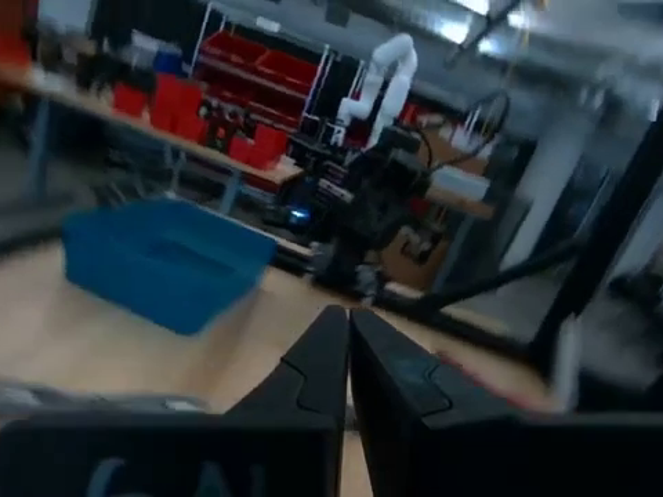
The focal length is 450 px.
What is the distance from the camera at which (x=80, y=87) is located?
2.506 meters

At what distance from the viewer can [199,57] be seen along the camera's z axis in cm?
476.6

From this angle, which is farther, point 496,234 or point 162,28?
point 162,28

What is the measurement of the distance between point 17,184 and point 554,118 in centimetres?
450.0

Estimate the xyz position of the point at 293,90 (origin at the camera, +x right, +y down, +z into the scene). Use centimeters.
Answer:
(-41.3, -169.3, 478.5)

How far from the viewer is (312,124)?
4.841m

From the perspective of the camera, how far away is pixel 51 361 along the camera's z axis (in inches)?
14.10

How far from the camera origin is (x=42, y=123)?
261.3 centimetres

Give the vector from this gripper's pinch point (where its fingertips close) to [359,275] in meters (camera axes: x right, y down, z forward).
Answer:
(0.042, 0.026, 0.665)

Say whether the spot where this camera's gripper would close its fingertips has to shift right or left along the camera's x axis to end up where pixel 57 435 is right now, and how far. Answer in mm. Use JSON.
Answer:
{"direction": "left", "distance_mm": 26}

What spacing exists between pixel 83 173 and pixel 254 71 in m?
2.104

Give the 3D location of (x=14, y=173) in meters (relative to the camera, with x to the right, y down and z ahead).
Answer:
(-2.353, -0.559, 3.187)

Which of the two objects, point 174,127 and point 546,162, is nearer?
point 174,127

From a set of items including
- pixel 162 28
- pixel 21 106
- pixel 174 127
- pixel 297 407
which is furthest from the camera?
pixel 162 28

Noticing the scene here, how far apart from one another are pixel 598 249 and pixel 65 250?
29.54 inches

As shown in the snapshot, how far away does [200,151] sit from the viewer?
226.7 centimetres

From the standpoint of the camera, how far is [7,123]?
4154 mm

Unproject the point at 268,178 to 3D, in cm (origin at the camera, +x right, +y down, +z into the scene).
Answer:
(-32.6, -35.8, 229.4)

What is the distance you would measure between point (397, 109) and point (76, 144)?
3377mm

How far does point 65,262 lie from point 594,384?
0.827m

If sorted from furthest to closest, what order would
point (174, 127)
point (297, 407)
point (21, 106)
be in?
point (21, 106) > point (174, 127) > point (297, 407)

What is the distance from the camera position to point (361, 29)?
4539mm

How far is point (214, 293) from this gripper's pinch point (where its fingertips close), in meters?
0.383

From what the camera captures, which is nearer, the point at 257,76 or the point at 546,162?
the point at 546,162

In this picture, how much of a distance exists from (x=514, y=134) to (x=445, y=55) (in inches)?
39.72

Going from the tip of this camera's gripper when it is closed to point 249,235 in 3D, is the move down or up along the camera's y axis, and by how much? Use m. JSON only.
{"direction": "up", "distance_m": 0.041}

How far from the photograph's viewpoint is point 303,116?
481.5 cm
